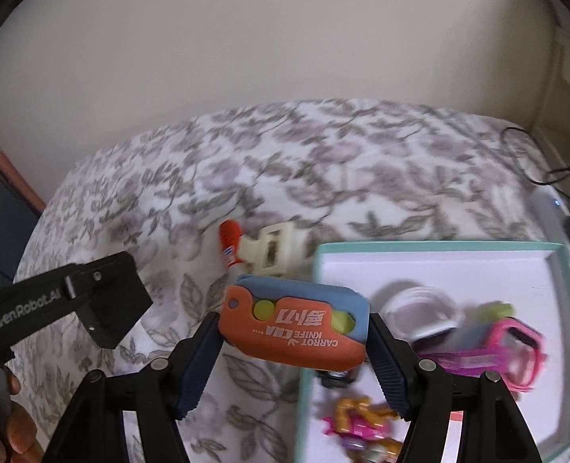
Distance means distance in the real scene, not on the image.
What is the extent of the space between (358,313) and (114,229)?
0.376 meters

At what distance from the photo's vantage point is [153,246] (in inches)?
11.08

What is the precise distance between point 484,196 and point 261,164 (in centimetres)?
28.7

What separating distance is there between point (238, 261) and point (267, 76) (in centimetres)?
36.0

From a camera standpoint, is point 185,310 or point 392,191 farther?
point 392,191

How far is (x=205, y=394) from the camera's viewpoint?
0.174 meters

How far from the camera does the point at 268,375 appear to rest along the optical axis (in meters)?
0.176

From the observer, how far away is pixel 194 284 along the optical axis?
0.781ft

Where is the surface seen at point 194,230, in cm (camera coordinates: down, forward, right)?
(-0.2, 27.8, -10.8)

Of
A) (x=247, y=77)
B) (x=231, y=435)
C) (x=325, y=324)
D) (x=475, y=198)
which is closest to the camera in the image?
(x=325, y=324)

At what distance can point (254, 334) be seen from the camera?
100 mm

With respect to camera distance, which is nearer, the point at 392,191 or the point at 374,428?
the point at 374,428

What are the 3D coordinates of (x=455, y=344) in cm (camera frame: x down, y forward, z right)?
(9.1, 15.1, 14.3)

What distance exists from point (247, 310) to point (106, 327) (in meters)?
0.092

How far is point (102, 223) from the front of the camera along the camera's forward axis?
344mm

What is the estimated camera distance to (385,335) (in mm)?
88

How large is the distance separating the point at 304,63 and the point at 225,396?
19.23 inches

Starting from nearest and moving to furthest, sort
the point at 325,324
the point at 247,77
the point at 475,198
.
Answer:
the point at 325,324
the point at 475,198
the point at 247,77

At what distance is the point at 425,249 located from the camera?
0.186 meters

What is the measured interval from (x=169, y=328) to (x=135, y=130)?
0.551 m

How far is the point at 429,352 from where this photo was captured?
0.150 meters

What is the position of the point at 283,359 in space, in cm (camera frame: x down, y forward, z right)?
(5.7, 9.9, -0.1)

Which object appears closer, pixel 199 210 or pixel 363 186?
pixel 363 186
